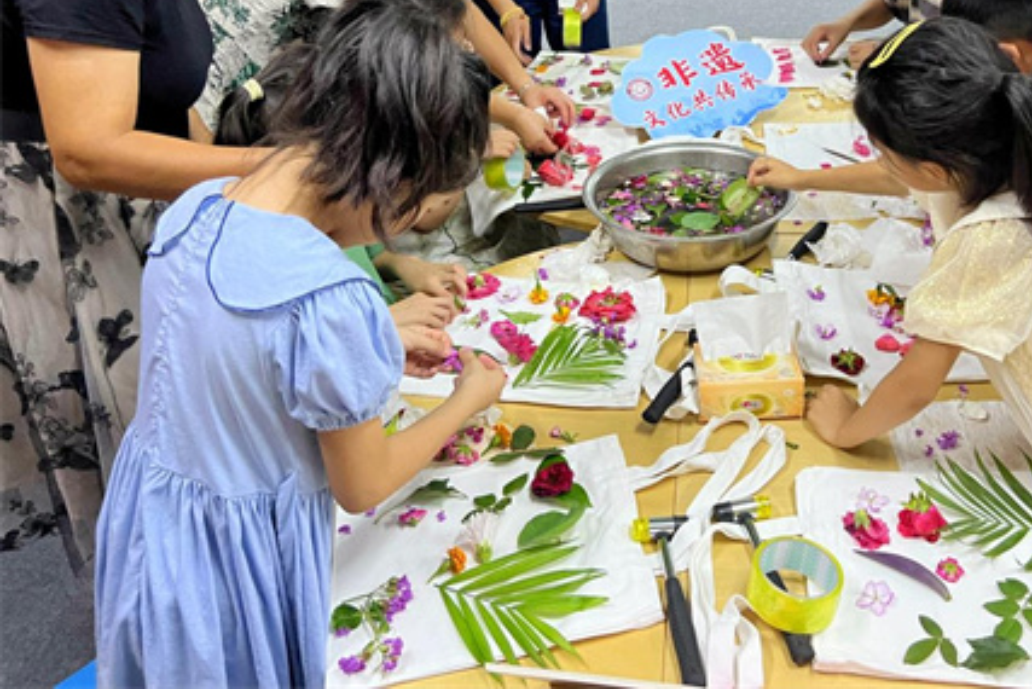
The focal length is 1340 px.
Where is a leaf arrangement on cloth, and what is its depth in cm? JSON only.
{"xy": [516, 603], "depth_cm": 148.2}
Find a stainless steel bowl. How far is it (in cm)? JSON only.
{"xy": [680, 245], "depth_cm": 203.3}
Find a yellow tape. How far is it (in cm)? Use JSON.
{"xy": [791, 603], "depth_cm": 142.4}
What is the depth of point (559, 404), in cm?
178.6
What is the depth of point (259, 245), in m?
1.47
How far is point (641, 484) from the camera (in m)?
1.63
